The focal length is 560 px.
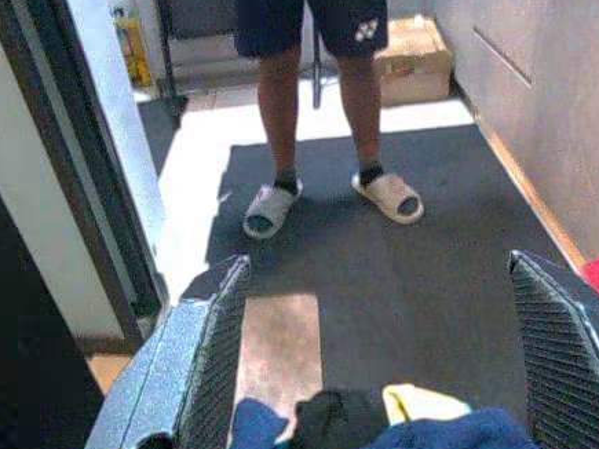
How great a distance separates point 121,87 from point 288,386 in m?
0.66

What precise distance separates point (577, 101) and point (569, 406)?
1195 millimetres

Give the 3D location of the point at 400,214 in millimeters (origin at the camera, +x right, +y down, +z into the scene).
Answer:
(242, -25, 1348)

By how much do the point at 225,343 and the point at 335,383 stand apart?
965 millimetres

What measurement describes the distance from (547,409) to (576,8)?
1.21 metres

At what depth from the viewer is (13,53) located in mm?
785

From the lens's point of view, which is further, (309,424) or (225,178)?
(225,178)

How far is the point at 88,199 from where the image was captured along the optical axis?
0.97m

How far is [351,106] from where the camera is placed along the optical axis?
4.324 feet

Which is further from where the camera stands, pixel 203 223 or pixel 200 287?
pixel 203 223

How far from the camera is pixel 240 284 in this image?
10.3 cm

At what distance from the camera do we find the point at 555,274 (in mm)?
94

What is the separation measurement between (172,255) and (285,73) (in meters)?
0.49

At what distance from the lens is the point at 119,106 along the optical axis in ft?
3.53

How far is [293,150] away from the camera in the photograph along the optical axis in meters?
1.39

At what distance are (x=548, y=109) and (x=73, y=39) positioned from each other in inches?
39.06

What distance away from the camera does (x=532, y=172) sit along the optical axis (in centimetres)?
135.2

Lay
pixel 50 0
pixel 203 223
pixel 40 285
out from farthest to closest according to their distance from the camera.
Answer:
pixel 203 223
pixel 50 0
pixel 40 285

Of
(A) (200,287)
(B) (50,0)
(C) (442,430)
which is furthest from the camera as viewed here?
(B) (50,0)

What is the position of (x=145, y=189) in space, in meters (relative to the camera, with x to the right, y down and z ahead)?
(-0.325, -0.074, 1.178)

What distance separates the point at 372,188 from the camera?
4.585 feet

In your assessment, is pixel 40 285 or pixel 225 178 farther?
pixel 225 178

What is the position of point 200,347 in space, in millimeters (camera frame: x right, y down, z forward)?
(-14, 18, 81)
